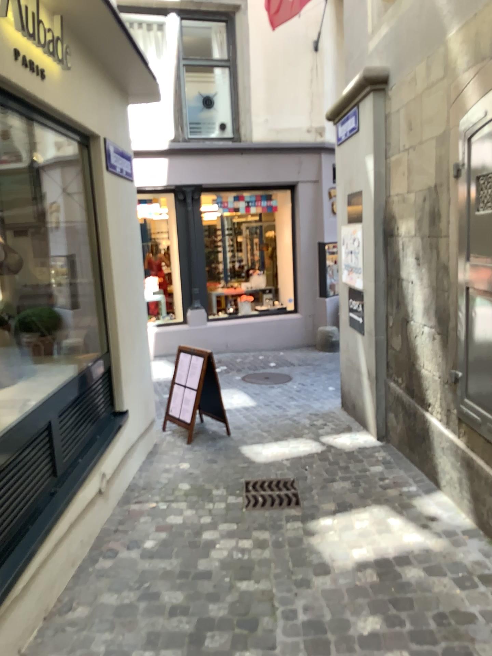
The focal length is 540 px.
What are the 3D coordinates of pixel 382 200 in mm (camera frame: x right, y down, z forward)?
(1078, -1009, 4316)

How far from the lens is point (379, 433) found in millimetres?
4660

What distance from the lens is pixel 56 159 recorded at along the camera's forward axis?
141 inches

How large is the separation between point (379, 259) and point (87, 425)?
2657 millimetres

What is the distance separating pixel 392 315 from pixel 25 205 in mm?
2805

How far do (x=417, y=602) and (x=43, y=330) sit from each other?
2803 millimetres

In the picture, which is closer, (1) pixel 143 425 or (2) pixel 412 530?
(2) pixel 412 530

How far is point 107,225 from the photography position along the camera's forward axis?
3.67 meters

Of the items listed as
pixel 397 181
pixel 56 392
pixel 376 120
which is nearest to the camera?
pixel 56 392

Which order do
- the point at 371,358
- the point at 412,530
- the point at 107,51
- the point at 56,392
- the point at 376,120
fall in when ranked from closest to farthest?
1. the point at 56,392
2. the point at 412,530
3. the point at 107,51
4. the point at 376,120
5. the point at 371,358

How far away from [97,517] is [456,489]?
212cm

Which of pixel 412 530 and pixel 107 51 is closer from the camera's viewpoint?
pixel 412 530

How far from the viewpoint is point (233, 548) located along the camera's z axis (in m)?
2.94

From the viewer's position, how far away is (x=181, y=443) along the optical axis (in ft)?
15.9

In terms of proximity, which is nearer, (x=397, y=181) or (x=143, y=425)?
(x=397, y=181)

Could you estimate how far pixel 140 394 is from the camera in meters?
4.52

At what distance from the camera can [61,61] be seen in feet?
9.14

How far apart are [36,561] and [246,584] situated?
0.97 m

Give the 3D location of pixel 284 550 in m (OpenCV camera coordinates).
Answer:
(0.20, 1.21, 2.90)

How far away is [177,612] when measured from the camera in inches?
93.3

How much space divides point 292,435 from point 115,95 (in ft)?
10.5

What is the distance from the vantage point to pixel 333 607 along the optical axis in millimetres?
2371

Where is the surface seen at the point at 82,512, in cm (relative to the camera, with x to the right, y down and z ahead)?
(-89, 100, 289)
